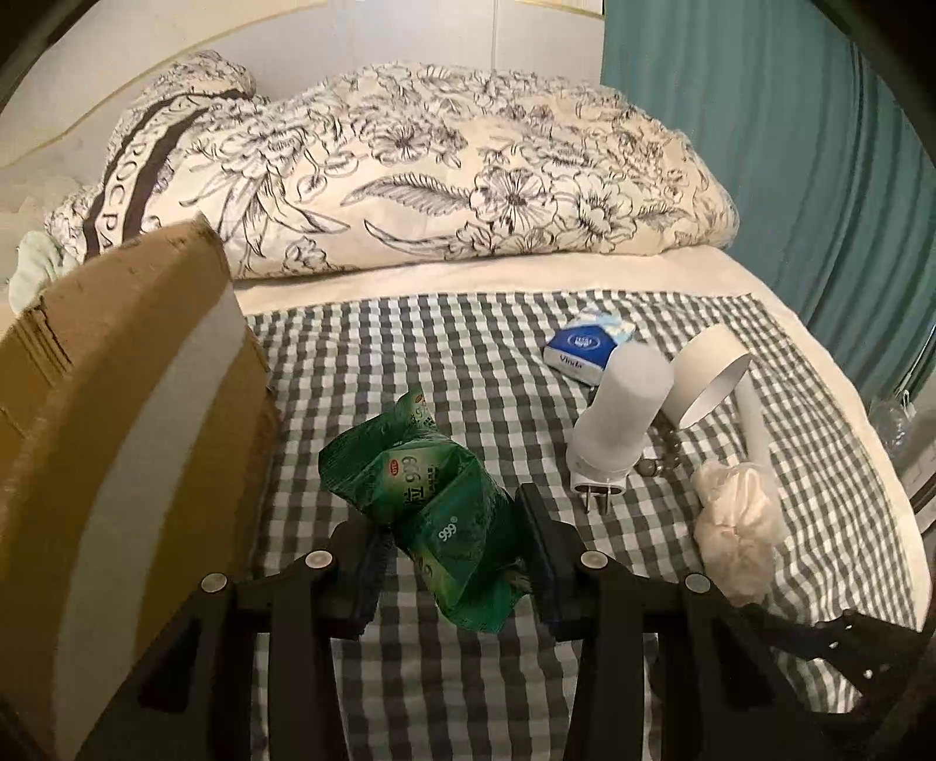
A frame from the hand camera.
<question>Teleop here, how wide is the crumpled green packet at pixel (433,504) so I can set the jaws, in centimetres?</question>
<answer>3.2 cm.</answer>
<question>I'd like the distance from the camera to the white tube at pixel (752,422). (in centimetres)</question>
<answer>22.5 cm.</answer>
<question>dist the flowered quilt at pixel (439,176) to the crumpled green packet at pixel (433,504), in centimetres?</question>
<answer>36.4 cm.</answer>
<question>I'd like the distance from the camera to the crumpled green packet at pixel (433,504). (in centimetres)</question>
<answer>8.7 cm.</answer>
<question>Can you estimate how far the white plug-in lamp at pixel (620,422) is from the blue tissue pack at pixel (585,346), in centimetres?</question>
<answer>11.8 cm.</answer>
